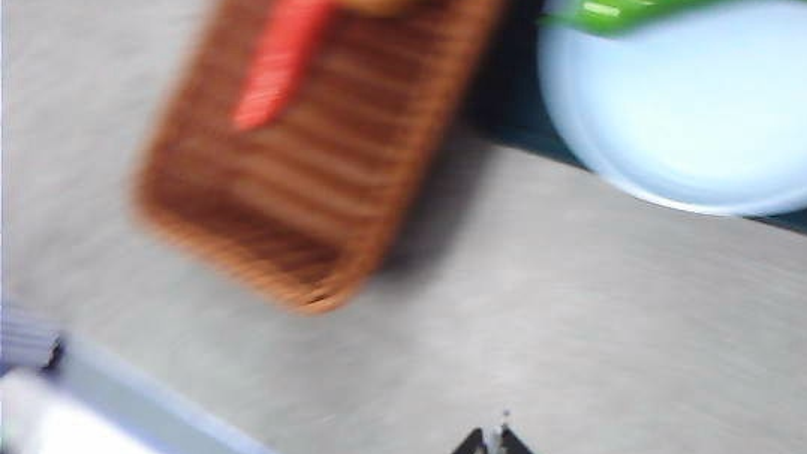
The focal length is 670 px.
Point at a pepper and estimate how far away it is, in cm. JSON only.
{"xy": [304, 2], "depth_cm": 42.9}
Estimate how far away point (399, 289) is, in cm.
42.2
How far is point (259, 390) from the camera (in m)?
0.449
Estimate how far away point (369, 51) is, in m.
0.442
